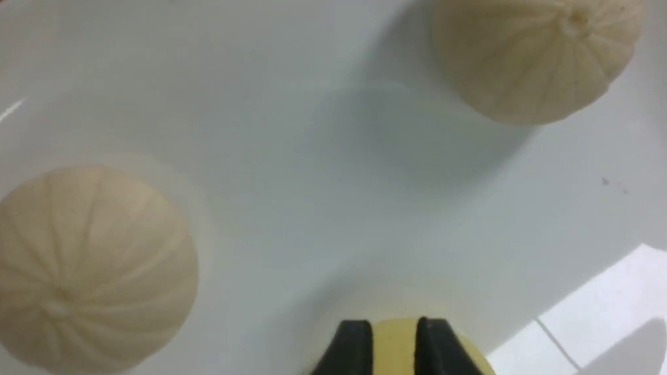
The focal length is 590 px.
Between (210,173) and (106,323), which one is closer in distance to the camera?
(106,323)

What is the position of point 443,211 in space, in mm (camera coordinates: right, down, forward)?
(34, 7, 181)

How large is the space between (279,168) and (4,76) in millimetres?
72

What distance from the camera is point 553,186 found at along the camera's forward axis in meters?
0.185

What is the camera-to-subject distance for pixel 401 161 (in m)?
0.177

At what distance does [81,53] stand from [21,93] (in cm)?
1.8

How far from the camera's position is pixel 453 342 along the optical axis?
0.334 ft

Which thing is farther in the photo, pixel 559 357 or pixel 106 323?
pixel 559 357

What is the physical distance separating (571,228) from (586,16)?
0.256 ft

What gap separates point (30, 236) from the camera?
13.5 cm

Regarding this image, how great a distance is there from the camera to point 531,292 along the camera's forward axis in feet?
0.622

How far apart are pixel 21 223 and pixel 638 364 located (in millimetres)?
190

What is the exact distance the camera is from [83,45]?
160mm

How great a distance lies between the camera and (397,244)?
18.1cm

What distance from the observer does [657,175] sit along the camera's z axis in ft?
0.607

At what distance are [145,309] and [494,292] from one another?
0.106 m

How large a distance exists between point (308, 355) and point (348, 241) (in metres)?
0.038

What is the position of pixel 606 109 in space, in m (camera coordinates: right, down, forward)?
(0.085, -0.024, 0.182)

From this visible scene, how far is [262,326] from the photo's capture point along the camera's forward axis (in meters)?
0.179

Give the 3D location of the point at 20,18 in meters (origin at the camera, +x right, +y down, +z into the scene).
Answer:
(-0.077, -0.042, 0.154)
